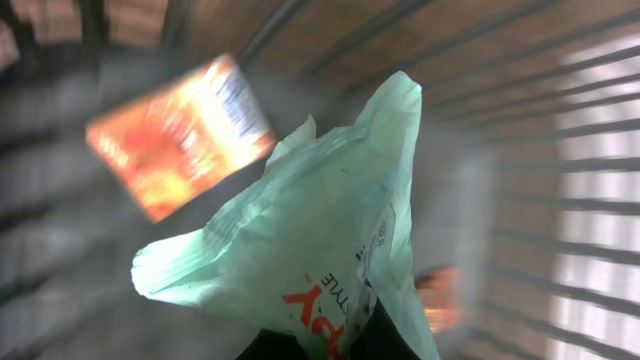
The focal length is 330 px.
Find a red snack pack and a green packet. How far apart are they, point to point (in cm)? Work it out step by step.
Red snack pack: at (176, 140), depth ≈ 16.0 cm
Green packet: at (296, 256), depth ≈ 7.1 cm
Difference across the image ≈ 7.6 cm
Depth difference = 16.0 - 7.1 = 8.9 cm
Distance = √(difference across the image² + depth difference²) = √(7.6² + 8.9²) = 11.7 cm
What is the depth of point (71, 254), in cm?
16.1
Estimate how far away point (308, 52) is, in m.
0.166
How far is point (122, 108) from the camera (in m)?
0.168
